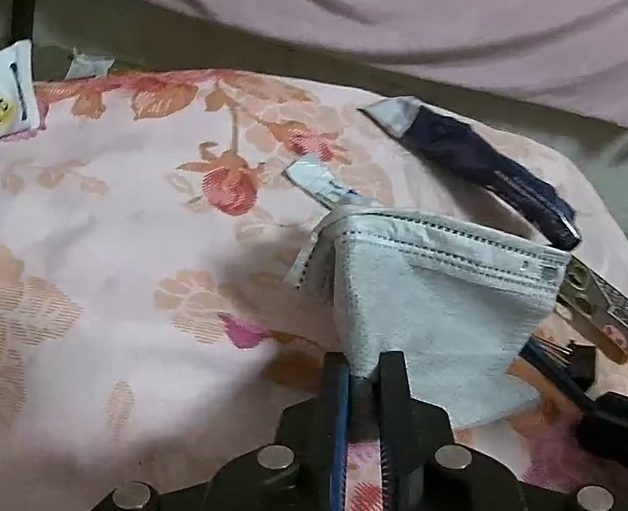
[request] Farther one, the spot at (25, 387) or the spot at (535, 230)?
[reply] spot at (535, 230)
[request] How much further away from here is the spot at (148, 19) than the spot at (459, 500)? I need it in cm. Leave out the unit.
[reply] 90.4
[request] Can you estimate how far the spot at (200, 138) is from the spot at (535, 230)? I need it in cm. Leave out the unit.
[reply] 19.8
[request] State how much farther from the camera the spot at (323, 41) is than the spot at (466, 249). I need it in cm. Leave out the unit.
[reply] 79.2
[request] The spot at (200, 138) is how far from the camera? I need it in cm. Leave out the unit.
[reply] 20.9
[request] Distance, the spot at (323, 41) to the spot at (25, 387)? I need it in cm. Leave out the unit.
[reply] 95.1
